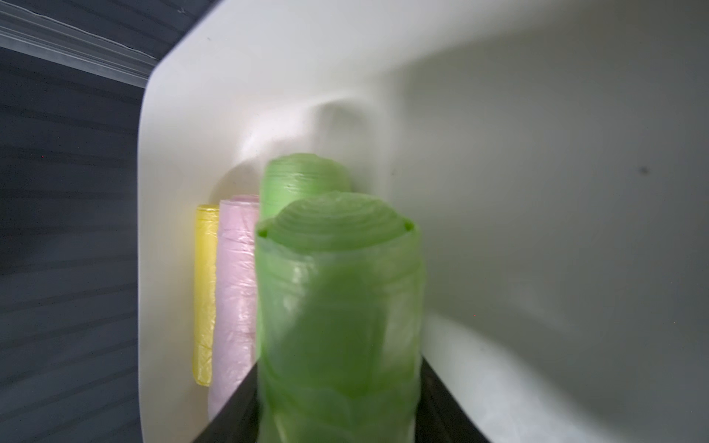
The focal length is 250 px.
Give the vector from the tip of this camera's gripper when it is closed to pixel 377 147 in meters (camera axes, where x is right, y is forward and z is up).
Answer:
(0.016, 0.024, 0.082)

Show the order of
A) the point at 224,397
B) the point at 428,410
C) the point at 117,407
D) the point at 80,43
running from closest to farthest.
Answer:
the point at 428,410, the point at 224,397, the point at 80,43, the point at 117,407

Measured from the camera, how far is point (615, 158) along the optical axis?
2.76 inches

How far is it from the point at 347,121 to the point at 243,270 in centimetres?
9.6

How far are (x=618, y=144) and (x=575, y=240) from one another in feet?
0.090

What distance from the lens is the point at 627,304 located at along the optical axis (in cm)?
7.2

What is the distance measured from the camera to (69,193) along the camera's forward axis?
421 millimetres

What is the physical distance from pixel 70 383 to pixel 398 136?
0.692 m

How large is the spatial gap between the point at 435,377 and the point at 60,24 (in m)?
0.617

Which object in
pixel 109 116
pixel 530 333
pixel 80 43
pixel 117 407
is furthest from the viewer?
pixel 117 407

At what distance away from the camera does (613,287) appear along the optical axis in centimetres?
7.4

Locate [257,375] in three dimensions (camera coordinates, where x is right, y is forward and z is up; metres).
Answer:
(-0.026, 0.077, -0.045)

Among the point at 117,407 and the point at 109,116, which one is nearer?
the point at 109,116

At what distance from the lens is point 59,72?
0.397m

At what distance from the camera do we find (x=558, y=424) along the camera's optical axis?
83mm

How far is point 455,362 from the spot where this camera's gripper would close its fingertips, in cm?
4.8

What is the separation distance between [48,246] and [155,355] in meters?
0.412

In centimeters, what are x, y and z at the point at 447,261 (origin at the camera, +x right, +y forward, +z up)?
(4.4, 10.5, -1.7)

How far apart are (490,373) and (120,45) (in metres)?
0.630

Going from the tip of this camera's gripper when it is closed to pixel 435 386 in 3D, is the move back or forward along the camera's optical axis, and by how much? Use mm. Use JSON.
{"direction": "back", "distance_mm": 24}

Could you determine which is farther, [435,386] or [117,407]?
[117,407]

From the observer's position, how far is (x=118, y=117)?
1.494ft

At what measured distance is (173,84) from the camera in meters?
0.136

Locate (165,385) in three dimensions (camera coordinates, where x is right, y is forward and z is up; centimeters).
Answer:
(-13.8, 19.4, -12.2)

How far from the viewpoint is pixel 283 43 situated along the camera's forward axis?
0.089 m

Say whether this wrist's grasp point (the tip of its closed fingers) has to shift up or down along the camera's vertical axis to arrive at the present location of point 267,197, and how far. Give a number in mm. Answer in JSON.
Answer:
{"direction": "up", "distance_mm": 59}
